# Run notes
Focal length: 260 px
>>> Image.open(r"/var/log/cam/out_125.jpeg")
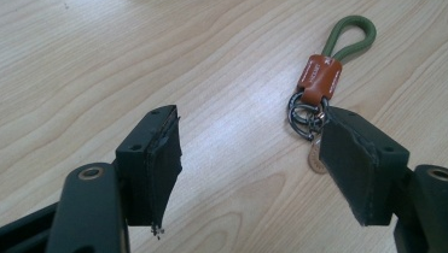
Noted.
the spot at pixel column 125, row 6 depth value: 21.9cm.
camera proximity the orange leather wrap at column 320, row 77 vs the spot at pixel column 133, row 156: The spot at pixel column 133, row 156.
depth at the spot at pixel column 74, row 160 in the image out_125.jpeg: 16.6cm.
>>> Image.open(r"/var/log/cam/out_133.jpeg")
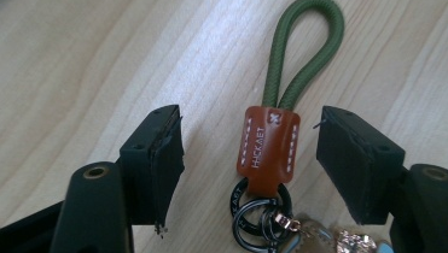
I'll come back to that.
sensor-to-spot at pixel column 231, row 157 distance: 12.8cm.
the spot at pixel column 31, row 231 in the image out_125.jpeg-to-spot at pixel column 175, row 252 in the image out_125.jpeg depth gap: 7.9cm.
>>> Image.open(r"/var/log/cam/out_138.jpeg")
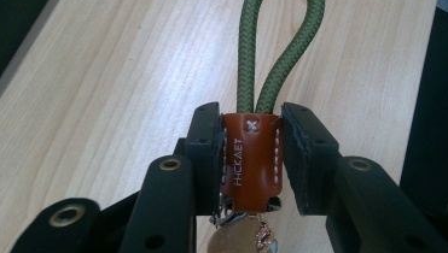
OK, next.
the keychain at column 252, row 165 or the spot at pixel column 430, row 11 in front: The keychain at column 252, row 165.
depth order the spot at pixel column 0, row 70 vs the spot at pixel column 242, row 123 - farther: The spot at pixel column 0, row 70.
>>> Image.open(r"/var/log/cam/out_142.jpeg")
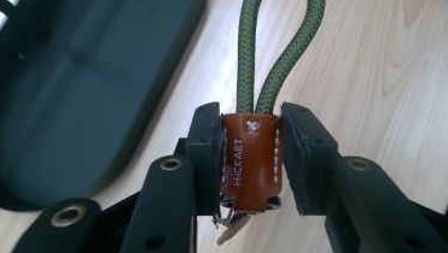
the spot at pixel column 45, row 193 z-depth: 24.1cm.
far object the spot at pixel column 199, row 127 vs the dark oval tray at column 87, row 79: The dark oval tray at column 87, row 79.
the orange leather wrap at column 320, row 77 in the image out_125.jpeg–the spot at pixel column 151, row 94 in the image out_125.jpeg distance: 12.1cm.
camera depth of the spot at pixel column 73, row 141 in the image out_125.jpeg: 17.1cm.
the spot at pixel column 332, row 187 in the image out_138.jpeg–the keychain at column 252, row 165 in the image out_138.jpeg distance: 2.7cm.
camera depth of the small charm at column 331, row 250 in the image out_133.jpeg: 11.7cm.
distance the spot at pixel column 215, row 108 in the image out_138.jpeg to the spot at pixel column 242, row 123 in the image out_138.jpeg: 1.6cm.
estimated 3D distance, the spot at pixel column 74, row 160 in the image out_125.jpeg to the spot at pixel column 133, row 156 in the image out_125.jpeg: 11.4cm.
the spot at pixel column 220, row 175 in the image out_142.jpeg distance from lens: 8.6cm.
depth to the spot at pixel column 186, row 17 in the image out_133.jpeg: 13.6cm.
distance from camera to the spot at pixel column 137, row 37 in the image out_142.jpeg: 26.0cm.
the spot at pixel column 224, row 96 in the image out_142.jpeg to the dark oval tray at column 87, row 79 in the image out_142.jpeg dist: 13.4cm.
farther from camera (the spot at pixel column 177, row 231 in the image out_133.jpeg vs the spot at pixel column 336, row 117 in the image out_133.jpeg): The spot at pixel column 177, row 231 in the image out_133.jpeg.
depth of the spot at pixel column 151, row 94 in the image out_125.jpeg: 18.7cm.
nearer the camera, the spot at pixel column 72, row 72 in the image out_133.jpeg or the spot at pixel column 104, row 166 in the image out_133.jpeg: The spot at pixel column 104, row 166 in the image out_133.jpeg.
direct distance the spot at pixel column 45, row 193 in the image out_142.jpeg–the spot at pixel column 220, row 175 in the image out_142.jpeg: 22.6cm.
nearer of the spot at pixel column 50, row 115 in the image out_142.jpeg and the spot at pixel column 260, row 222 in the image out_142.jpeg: The spot at pixel column 260, row 222 in the image out_142.jpeg.
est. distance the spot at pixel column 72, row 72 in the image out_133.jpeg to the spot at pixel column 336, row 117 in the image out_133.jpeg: 12.5cm.
